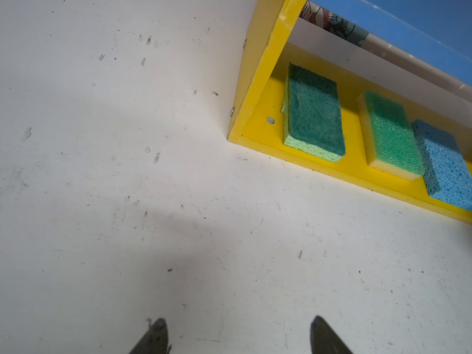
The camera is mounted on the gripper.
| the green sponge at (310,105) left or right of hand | right |
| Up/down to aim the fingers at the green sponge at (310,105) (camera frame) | up |
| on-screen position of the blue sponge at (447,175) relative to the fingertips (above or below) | above |
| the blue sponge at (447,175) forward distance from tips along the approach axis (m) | 0.221 |
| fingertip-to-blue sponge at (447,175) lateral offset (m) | right by 0.280 |
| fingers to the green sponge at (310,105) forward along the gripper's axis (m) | 0.217 |
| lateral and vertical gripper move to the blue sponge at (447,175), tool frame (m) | right by 0.280 / down by 0.025 |
